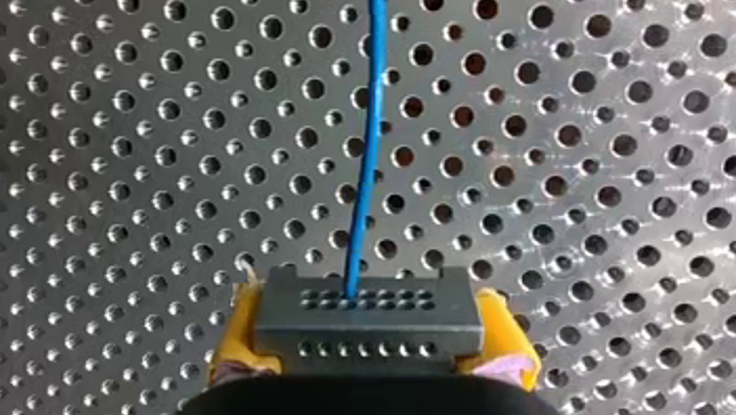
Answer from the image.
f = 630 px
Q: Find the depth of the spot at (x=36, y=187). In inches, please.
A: 11.2 in
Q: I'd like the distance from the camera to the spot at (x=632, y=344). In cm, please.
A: 25.9 cm
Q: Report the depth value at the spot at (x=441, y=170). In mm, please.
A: 253 mm
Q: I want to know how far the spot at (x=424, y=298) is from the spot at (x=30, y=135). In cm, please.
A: 23.2 cm
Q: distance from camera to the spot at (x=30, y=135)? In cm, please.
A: 27.9 cm
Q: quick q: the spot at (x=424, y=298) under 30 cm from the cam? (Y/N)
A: Y
